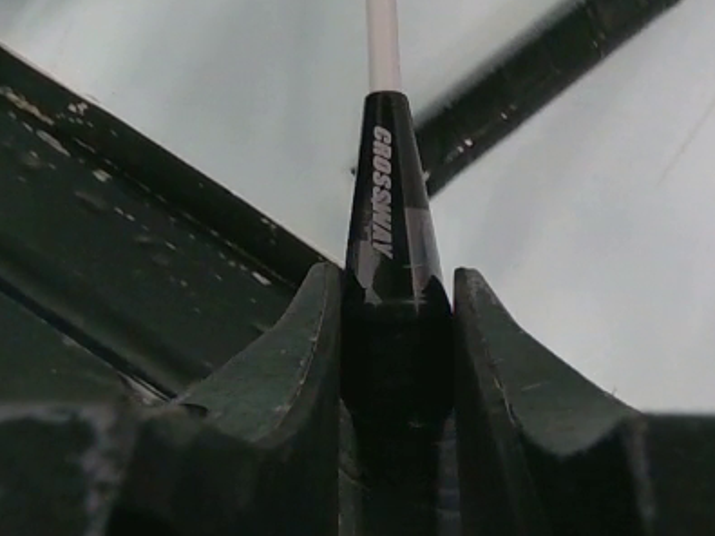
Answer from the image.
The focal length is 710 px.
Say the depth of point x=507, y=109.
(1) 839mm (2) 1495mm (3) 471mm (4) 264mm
4
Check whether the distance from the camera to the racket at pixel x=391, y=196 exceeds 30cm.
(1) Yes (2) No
2
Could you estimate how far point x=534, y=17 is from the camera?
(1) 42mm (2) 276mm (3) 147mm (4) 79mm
2
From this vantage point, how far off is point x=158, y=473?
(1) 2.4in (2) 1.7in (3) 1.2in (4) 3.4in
2
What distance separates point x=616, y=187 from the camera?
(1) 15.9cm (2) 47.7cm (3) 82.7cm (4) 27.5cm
4
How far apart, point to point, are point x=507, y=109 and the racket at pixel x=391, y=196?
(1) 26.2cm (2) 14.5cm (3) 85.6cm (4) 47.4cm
2
